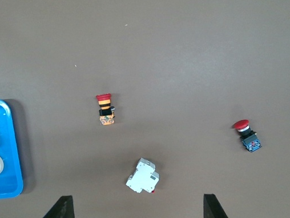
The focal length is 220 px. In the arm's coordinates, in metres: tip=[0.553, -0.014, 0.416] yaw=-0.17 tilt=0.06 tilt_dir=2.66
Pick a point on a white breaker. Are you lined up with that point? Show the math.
White breaker: pixel (142, 176)
Spot straight below the gripper: (156, 125)
Error right in the image ≈ -0.036 m
Error up in the image ≈ -0.127 m
Image right, in the arm's axes = (cos(yaw), sin(yaw)) = (cos(-0.17), sin(-0.17)) = (0.986, -0.169)
Image up, in the arm's axes = (-sin(yaw), cos(yaw)) = (0.169, 0.986)
Move = error right · image right + error up · image up = -0.036 · (0.986, -0.169) + (-0.127) · (0.169, 0.986) = (-0.057, -0.119) m
Target = tip + move = (0.553, -0.014) + (-0.057, -0.119) = (0.496, -0.133) m
Distance to move = √((-0.057)² + (-0.119)²) = 0.132 m
Lined up (within 0.02 m)? 0.132 ≥ 0.02, so no
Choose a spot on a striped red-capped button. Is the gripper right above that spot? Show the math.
Striped red-capped button: pixel (106, 107)
Spot straight below the gripper: (156, 125)
Error right in the image ≈ -0.126 m
Error up in the image ≈ 0.048 m
Image right, in the arm's axes = (cos(yaw), sin(yaw)) = (cos(-0.17), sin(-0.17)) = (0.986, -0.169)
Image up, in the arm's axes = (-sin(yaw), cos(yaw)) = (0.169, 0.986)
Move = error right · image right + error up · image up = -0.126 · (0.986, -0.169) + 0.048 · (0.169, 0.986) = (-0.116, 0.069) m
Target = tip + move = (0.553, -0.014) + (-0.116, 0.069) = (0.437, 0.055) m
Distance to move = √((-0.116)² + 0.069²) = 0.135 m
Lined up (within 0.02 m)? 0.135 ≥ 0.02, so no
